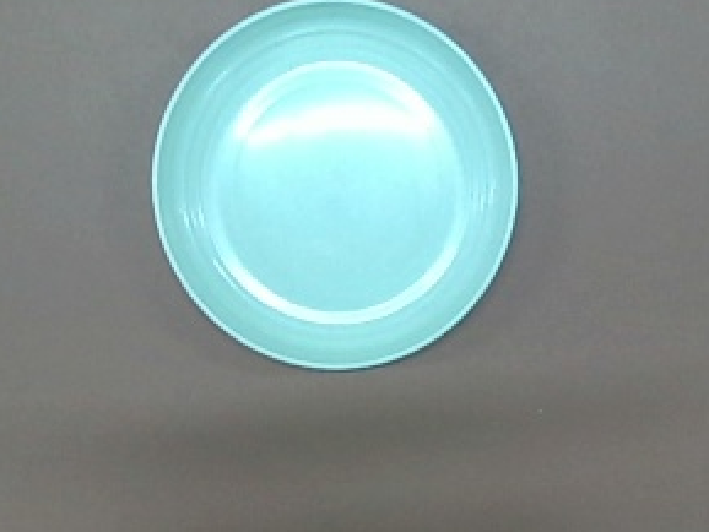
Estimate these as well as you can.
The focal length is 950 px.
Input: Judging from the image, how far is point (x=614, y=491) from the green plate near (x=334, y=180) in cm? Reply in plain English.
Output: About 24.7 cm apart.
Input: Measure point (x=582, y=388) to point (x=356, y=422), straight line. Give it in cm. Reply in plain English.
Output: Somewhere around 13.4 cm.
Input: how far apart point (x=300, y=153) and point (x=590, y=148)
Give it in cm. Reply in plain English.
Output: Just about 16.2 cm.
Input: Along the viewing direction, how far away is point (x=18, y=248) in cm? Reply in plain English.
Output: It's about 55.0 cm away.
